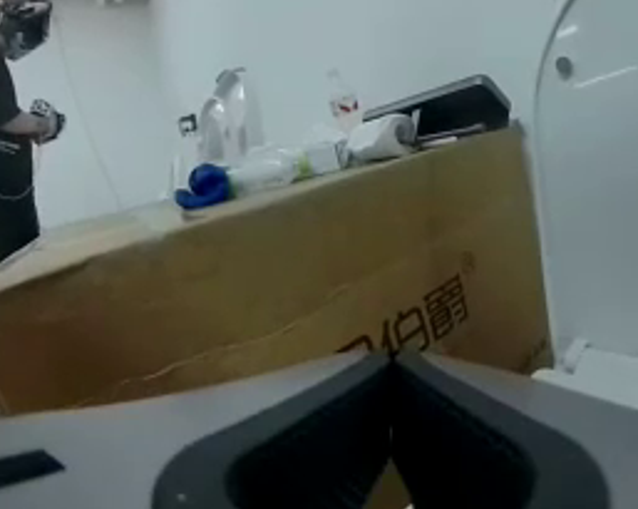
* **camera range to the spot at pixel <247, 135>:** 104.6cm.
* **the spot at pixel <413, 38> depth value:** 74.6cm.
* **farther item, the spot at pixel <323, 18> vs the spot at pixel <150, 172>:** The spot at pixel <150, 172>.
* **lens-to-spot at pixel <512, 157> distance:** 56.7cm.
